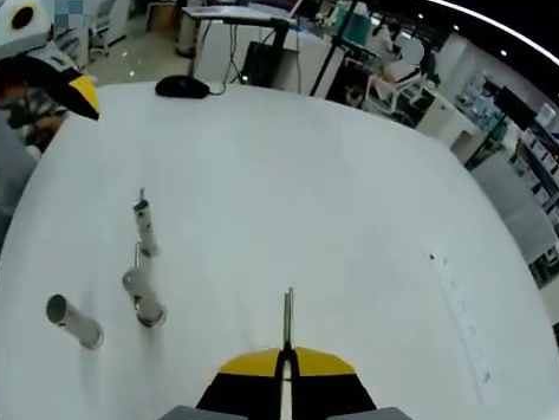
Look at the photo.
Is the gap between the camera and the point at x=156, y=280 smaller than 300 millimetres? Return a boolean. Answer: true
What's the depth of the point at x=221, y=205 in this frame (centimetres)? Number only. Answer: 27.8
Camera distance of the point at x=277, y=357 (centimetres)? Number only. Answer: 9.1
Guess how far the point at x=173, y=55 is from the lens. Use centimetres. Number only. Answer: 277.7
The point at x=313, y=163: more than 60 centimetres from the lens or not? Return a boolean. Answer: false
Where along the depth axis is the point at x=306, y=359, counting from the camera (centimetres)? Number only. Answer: 9.1
